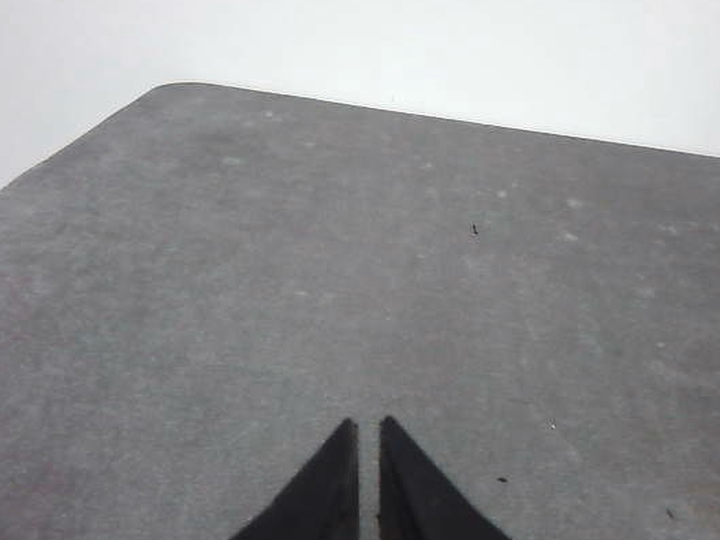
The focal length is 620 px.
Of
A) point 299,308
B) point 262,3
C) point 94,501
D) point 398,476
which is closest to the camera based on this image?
point 398,476

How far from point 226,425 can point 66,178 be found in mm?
294

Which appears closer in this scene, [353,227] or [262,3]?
[353,227]

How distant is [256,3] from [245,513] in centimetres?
58.5

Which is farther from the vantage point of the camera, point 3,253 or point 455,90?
point 455,90

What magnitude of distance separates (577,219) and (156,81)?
0.495m

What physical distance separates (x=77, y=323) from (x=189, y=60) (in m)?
0.466

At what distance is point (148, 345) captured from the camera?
12.71 inches

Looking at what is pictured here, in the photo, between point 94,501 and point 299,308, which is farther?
point 299,308

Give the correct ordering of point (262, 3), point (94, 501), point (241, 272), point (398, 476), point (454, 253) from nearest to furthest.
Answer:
point (398, 476)
point (94, 501)
point (241, 272)
point (454, 253)
point (262, 3)

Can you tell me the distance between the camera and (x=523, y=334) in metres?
0.369

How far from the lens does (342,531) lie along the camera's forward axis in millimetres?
95

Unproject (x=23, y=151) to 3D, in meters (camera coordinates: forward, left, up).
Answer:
(0.763, 0.405, 0.143)

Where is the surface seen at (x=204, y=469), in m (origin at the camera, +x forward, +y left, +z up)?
(0.258, 0.065, -0.083)

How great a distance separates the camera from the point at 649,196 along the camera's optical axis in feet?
1.926

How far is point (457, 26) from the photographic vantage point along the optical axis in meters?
0.676

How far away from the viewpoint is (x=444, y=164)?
59.9cm

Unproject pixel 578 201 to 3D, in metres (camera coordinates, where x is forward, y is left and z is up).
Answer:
(0.558, -0.196, 0.061)

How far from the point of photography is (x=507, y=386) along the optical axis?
327 millimetres

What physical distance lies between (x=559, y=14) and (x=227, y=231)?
0.446 meters

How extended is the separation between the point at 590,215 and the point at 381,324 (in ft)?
0.871

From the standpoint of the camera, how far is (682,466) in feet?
0.950

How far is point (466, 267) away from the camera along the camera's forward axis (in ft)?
1.414
